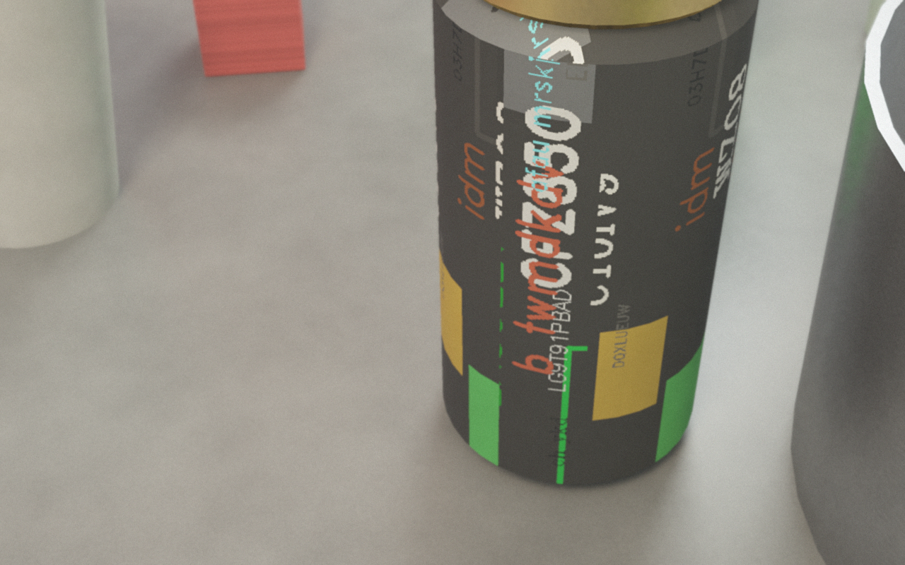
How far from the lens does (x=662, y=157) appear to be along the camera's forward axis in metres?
0.259

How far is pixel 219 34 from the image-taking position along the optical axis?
1.561ft

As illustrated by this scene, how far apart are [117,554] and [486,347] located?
0.107 metres

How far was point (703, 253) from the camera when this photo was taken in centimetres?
28.9

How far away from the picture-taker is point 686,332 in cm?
30.2

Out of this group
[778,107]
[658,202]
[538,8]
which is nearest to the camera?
[538,8]

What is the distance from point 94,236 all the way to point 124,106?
0.258 ft

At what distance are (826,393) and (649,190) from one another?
73 mm

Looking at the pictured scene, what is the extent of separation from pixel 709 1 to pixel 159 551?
18.9 cm

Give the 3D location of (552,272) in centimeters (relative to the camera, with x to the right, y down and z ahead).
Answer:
(2.2, -0.2, 27.7)

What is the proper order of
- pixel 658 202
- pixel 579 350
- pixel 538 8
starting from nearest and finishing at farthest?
1. pixel 538 8
2. pixel 658 202
3. pixel 579 350

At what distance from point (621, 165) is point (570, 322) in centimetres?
4.4

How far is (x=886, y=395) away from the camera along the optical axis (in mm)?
263

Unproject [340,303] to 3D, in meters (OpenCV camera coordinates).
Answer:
(-0.035, 0.006, 0.386)

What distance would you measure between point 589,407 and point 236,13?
242mm

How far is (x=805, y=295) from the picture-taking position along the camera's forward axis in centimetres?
38.6

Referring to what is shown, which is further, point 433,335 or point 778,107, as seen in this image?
point 778,107

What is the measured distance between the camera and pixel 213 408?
1.158 feet

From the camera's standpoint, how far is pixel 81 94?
38.4cm

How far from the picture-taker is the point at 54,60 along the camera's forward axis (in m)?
0.368

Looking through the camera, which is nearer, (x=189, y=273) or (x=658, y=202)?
(x=658, y=202)

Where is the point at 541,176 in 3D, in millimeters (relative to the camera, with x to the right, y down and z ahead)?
(19, -22, 262)
